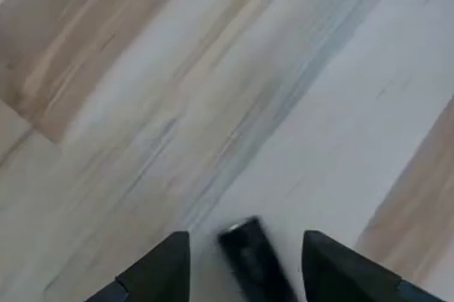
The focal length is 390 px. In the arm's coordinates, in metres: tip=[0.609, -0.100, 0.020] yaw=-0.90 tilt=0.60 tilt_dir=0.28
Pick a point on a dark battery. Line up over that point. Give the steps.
Dark battery: pixel (262, 279)
Where the gripper would land: (242, 249)
Error right in the image ≈ 0.006 m
Error up in the image ≈ -0.009 m
Image right, in the arm's axes = (cos(yaw), sin(yaw)) = (cos(-0.90), sin(-0.90)) = (0.622, -0.783)
Image up, in the arm's axes = (-sin(yaw), cos(yaw)) = (0.783, 0.622)
Move = error right * image right + error up * image up = 0.006 * (0.622, -0.783) + (-0.009) * (0.783, 0.622) = (-0.003, -0.010) m
Target = tip + move = (0.609, -0.100) + (-0.003, -0.010) = (0.606, -0.110) m
Length of the move = sqrt((-0.003)^2 + (-0.010)^2) = 0.010 m
Lined up already (within 0.02 m)? 0.010 < 0.02, so yes
